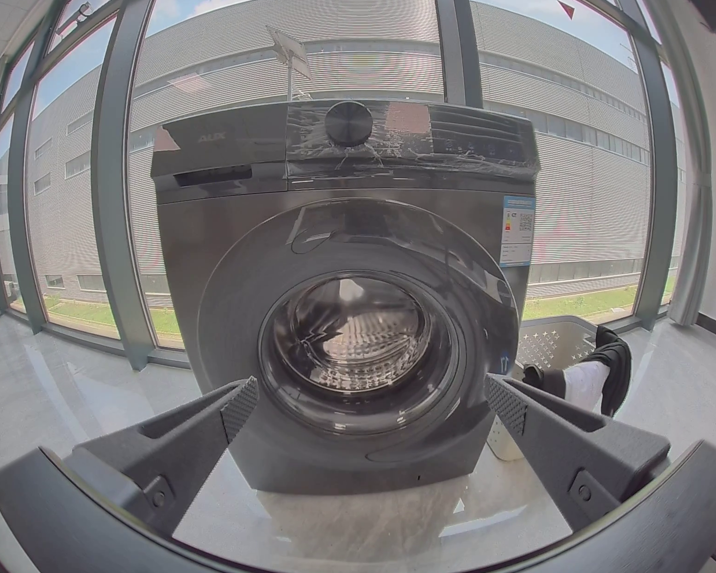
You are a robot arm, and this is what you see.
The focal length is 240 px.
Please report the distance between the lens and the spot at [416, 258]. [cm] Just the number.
29.6
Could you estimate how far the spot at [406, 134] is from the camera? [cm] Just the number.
27.7
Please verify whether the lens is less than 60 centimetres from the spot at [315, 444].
Yes
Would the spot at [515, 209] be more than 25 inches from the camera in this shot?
No
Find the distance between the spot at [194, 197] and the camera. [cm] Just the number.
29.2
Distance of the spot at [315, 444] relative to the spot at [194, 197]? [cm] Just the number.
48.5
